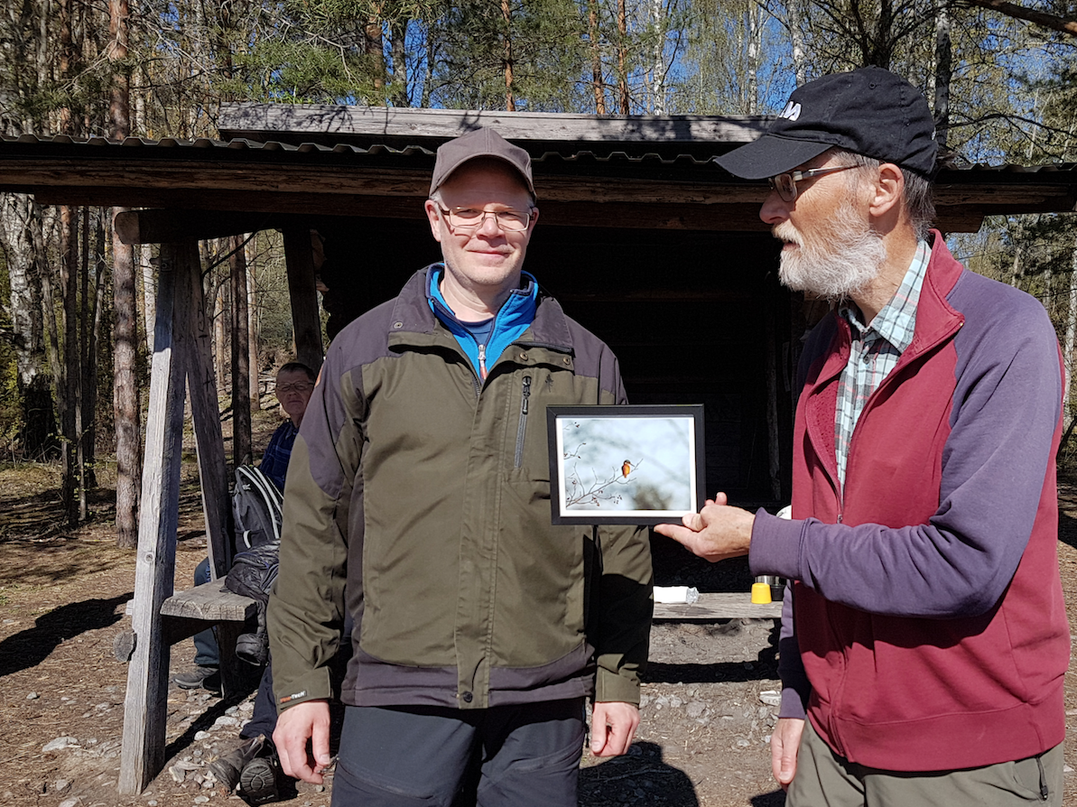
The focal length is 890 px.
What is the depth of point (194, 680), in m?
5.918
